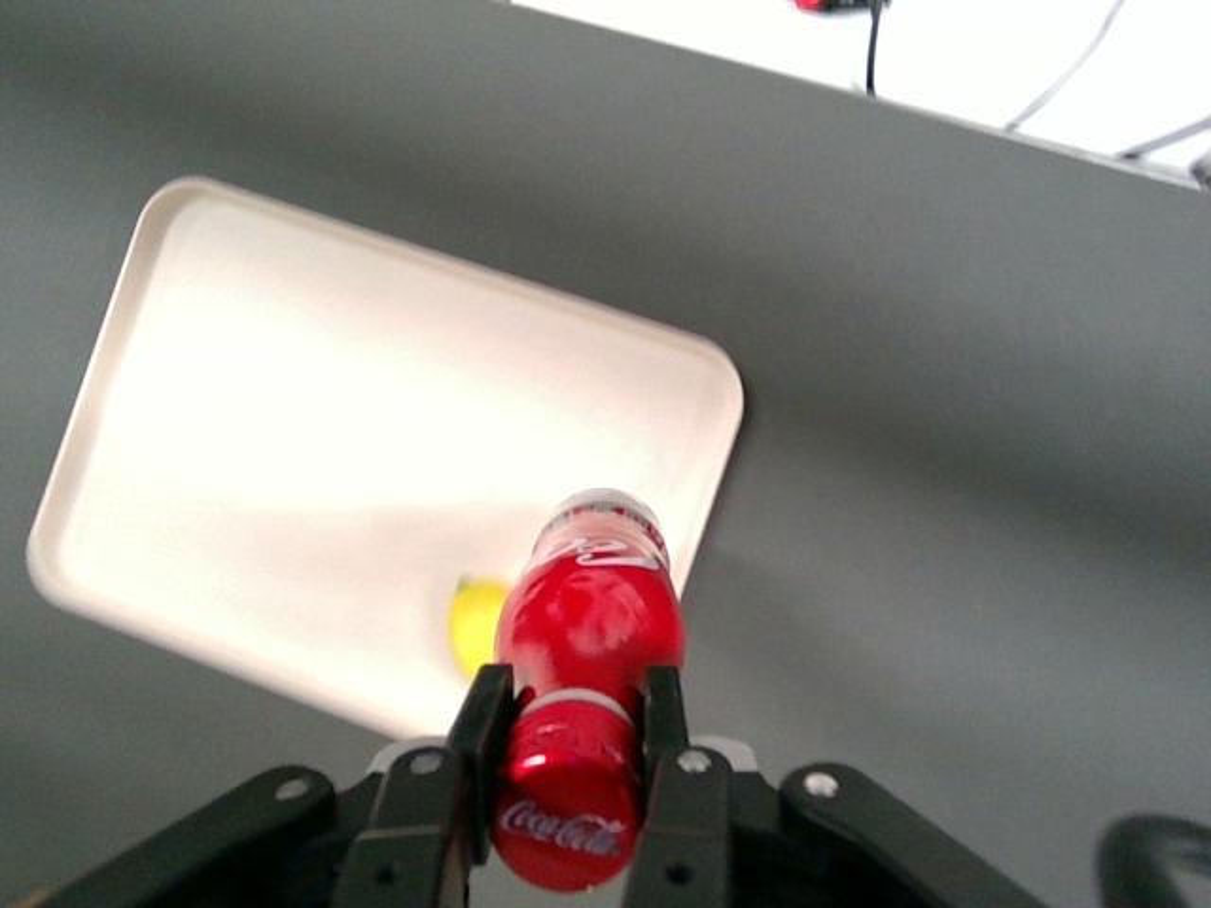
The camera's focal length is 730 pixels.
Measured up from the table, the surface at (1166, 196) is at 0 cm.
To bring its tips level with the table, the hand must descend 26 cm.
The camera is 42 cm above the table.
